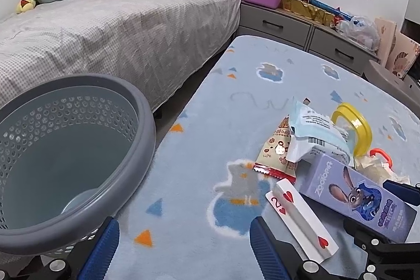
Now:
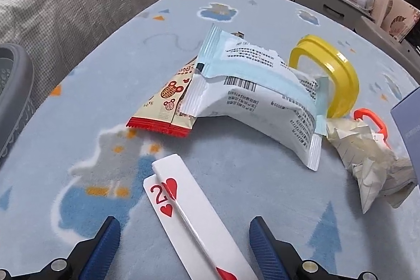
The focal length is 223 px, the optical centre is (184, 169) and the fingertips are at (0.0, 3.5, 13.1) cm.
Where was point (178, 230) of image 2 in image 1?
[291, 222]
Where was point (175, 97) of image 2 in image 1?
[281, 150]
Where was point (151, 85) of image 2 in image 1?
[250, 135]
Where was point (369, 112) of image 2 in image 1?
[380, 150]
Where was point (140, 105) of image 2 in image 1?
[257, 153]
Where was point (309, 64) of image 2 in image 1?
[343, 122]
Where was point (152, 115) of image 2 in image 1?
[273, 164]
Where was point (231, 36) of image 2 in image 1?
[303, 105]
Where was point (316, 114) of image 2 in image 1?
[349, 155]
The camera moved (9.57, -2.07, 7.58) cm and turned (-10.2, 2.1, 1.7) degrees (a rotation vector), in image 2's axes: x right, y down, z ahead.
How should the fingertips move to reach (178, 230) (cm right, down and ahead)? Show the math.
Match in image 1: (291, 222)
Lens distortion: too large to triangulate
Depth ≈ 11.9 cm
Right of the camera = (x − centre x) × depth / focal length = (178 − 184) × 11.9 / 223 = -0.3 cm
Down from the camera = (y − centre y) × depth / focal length = (230 − 169) × 11.9 / 223 = 3.3 cm
From the fingertips = (right, down, depth) − fingertips = (-0.3, 3.3, 11.9) − (0.0, 3.5, 13.1) = (-0.3, -0.2, -1.2) cm
If I closed now, would that point be between the fingertips? yes
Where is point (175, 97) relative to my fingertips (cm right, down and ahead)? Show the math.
Match in image 1: (281, 150)
Lens distortion: too large to triangulate
Depth ≈ 13.7 cm
Right of the camera ≈ -0.6 cm
Down from the camera ≈ -4.6 cm
From the fingertips = (right, down, depth) − fingertips = (-0.6, -4.6, 13.7) − (0.0, 3.5, 13.1) = (-0.6, -8.1, 0.6) cm
If I closed now, would that point be between the fingertips? no
